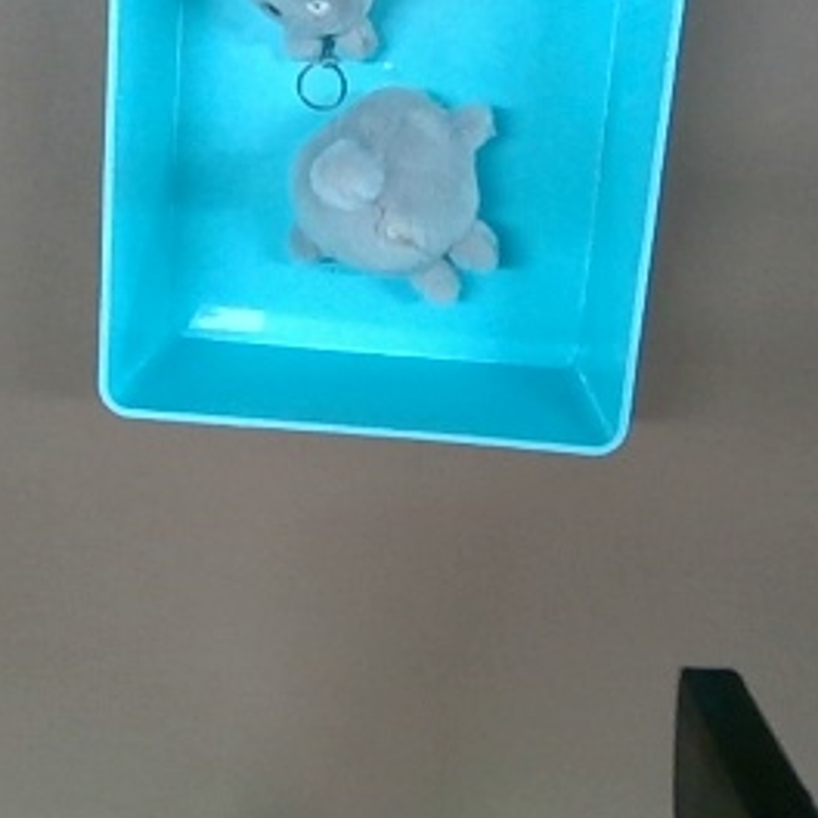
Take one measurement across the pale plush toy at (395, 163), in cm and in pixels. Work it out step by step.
True size ≈ 8.8 cm
Endpoints: (395, 88), (395, 274)
Apparent size = 274 - 88 = 186 px
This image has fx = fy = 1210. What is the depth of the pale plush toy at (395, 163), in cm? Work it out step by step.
Depth = focal length * true size / apparent size = 1210 * 8.8 / 186 = 57.2 cm
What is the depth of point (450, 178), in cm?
56.5
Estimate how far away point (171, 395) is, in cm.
56.8
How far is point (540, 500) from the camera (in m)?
0.665
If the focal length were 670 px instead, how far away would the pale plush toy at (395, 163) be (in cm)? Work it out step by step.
Depth = focal length * true size / apparent size = 670 * 8.8 / 186 = 31.7 cm
